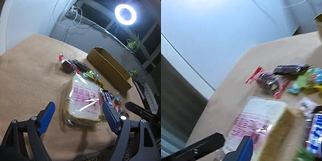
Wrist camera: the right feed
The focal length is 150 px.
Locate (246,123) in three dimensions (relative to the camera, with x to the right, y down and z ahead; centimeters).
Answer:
(0.6, 6.0, 20.1)

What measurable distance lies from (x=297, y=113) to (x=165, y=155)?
1.751 ft

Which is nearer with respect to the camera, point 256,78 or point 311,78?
point 311,78

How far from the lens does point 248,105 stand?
0.771 ft

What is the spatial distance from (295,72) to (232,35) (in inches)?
13.54

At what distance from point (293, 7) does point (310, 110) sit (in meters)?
0.738

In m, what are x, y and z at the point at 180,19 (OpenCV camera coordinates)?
(-0.207, -0.192, 0.410)

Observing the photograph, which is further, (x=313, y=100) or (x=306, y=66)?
(x=306, y=66)

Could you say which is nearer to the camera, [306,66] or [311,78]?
[311,78]

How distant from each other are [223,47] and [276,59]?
0.223 metres

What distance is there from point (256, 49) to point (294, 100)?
320mm

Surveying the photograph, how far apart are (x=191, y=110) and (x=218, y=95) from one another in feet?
0.629

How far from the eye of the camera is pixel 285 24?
70.9 centimetres

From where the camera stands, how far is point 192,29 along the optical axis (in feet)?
1.440

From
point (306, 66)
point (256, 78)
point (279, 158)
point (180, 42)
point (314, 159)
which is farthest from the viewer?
point (180, 42)

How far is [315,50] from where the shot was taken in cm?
28.8

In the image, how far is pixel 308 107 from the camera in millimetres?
182

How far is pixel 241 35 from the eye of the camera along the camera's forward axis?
0.549m

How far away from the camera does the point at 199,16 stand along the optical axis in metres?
0.448

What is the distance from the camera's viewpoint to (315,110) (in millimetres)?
166

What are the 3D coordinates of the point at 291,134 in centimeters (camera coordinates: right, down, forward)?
(6.7, 7.4, 18.1)

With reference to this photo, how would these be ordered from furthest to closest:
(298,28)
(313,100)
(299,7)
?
1. (298,28)
2. (299,7)
3. (313,100)

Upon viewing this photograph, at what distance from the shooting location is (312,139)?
0.137 metres
